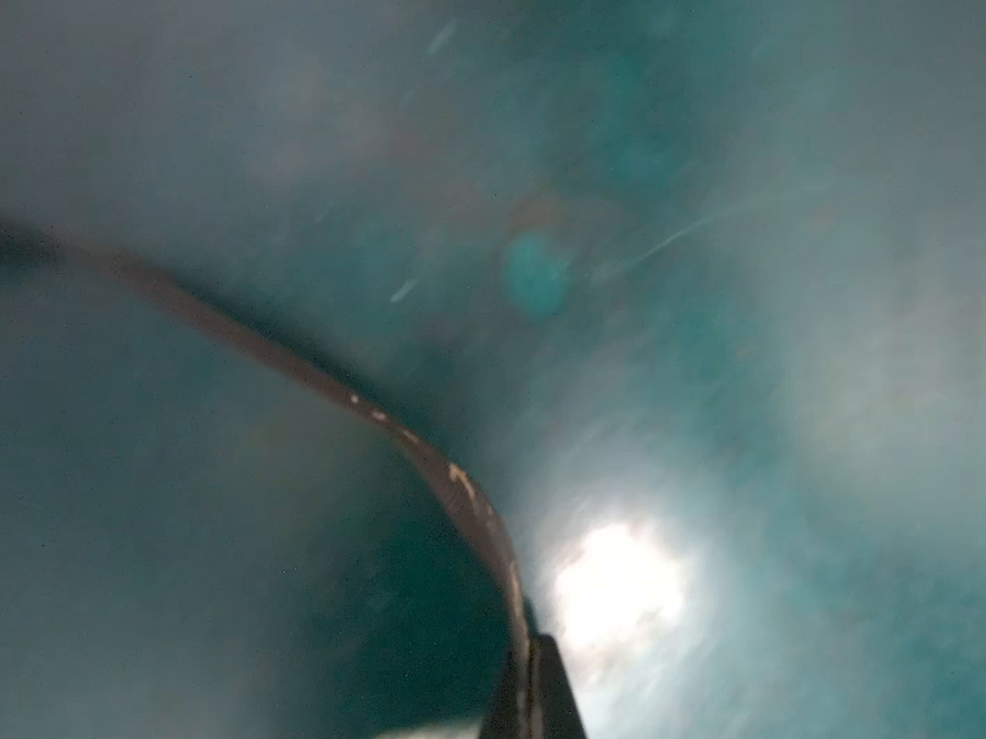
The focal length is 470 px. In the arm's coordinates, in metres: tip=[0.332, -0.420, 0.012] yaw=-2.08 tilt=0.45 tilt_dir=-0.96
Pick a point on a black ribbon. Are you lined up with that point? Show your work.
Black ribbon: pixel (330, 384)
Going straight down, the gripper lands at: (520, 667)
Offset right in the picture ≈ -0.035 m
Offset up in the picture ≈ 0.055 m
Picture right, in the arm's axes = (cos(yaw), sin(yaw)) = (cos(-2.08), sin(-2.08)) = (-0.487, -0.873)
Picture up, in the arm's axes = (-sin(yaw), cos(yaw)) = (0.873, -0.487)
Move = offset right × picture right + offset up × picture up = -0.035 × (-0.487, -0.873) + 0.055 × (0.873, -0.487) = (0.065, 0.004) m
Goal = tip + move = (0.332, -0.420) + (0.065, 0.004) = (0.397, -0.416) m
Distance to move = √(0.065² + 0.004²) = 0.065 m
Lined up (within 0.02 m)? 0.065 ≥ 0.02, so no
